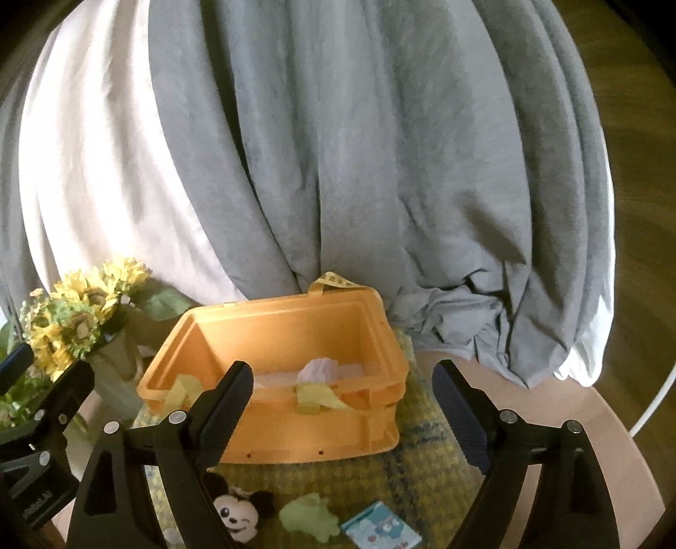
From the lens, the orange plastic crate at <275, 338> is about 15 in away.
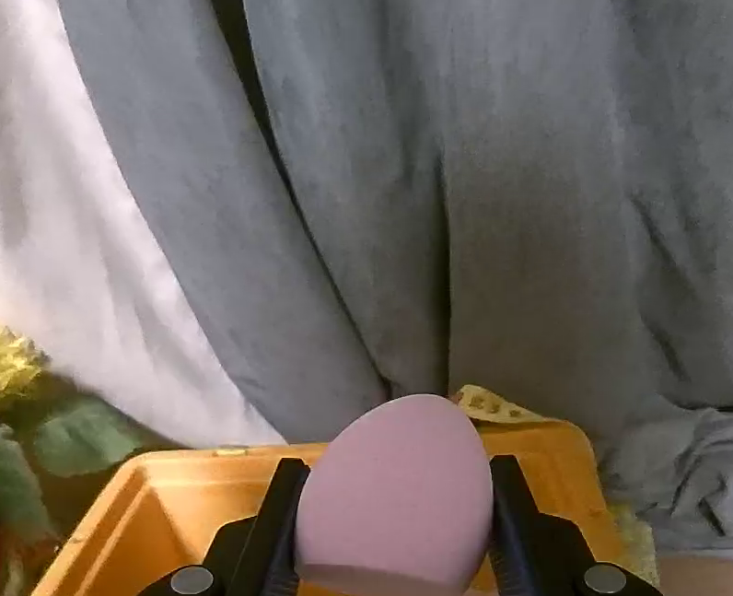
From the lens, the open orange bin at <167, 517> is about 14 in away.
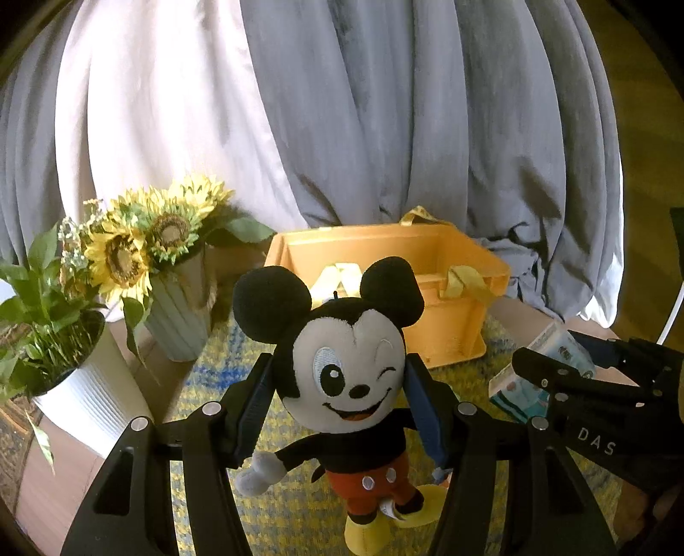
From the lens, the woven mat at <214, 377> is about 13 in away.
